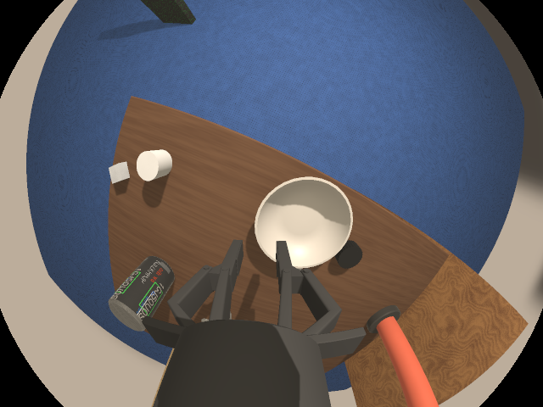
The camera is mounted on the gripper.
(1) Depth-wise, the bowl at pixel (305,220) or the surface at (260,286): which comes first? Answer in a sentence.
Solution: Looking at the bowl at pixel (305,220) and the surface at (260,286), what sits nearer the lens is the bowl at pixel (305,220).
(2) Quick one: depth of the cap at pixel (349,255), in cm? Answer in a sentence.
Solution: Looking through the camera, the cap at pixel (349,255) is about 23.9 centimeters away.
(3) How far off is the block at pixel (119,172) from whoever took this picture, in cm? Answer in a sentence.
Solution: From the lens, the block at pixel (119,172) is about 19.9 centimeters away.
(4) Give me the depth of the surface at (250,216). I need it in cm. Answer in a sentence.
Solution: Seen from the camera, the surface at (250,216) lies at a depth of 23.9 centimeters.
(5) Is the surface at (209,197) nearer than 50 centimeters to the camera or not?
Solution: Yes.
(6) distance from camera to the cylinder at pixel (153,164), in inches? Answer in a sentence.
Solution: Relative to the camera, the cylinder at pixel (153,164) sits at a depth of 7.2 inches.
